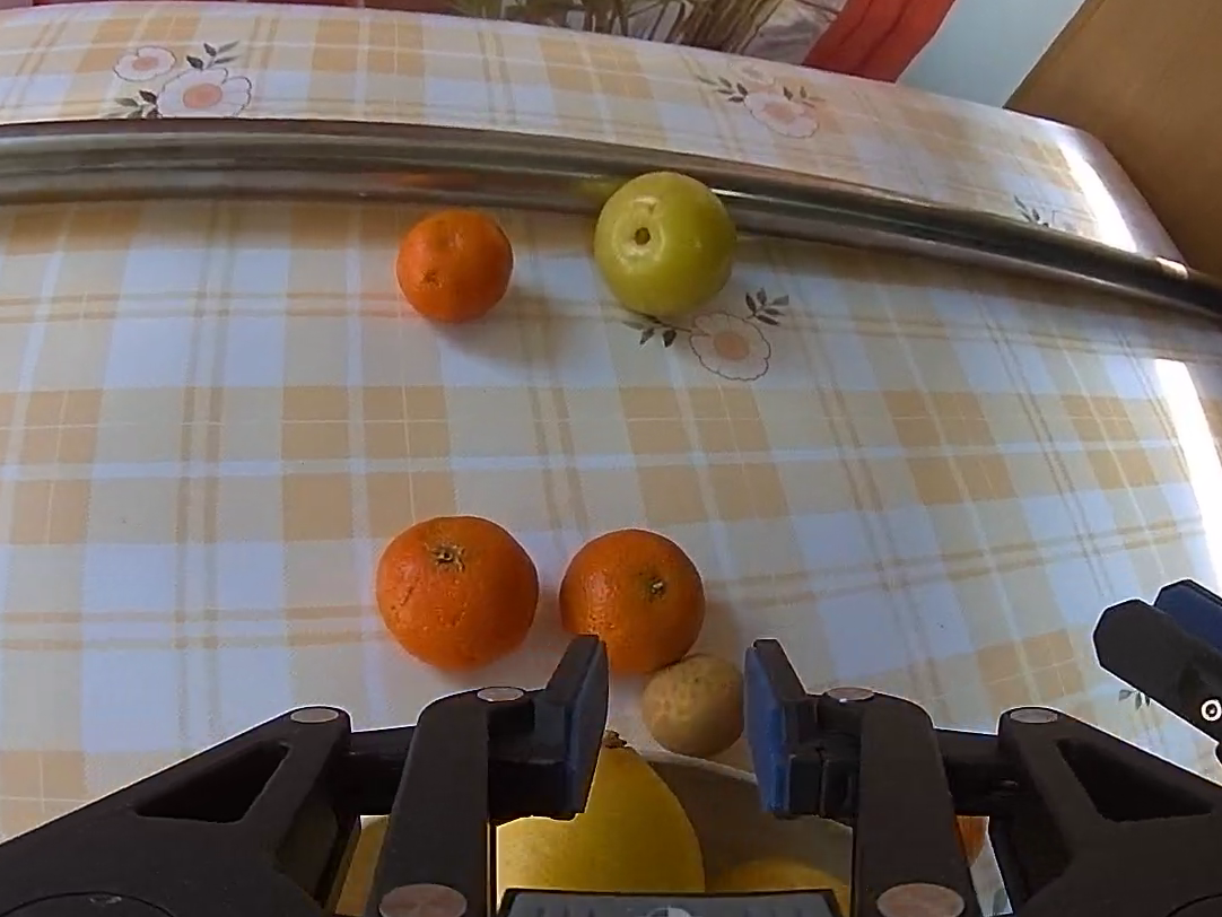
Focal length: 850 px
<question>gripper aperture needed for the green fruit located at (x=665, y=242), in cm? Number only.</question>
<answer>5</answer>
<question>Which one is less deep in the scene, the checked tablecloth located at (x=121, y=428) or the metal telescopic pole located at (x=460, y=168)?</question>
<answer>checked tablecloth</answer>
<question>Set the gripper width for the small orange located at (x=454, y=265): how wide is it, in cm? Number only.</question>
<answer>4</answer>
<question>what is distance between the metal telescopic pole located at (x=460, y=168) and the small orange located at (x=454, y=265)
[cm] Number only.</question>
<answer>5</answer>
<question>How far back from the lens is the small orange located at (x=454, y=265), in cm? Number only.</question>
<answer>24</answer>
<question>Quick one: depth of the green fruit located at (x=665, y=242), in cm? Number only.</question>
<answer>26</answer>
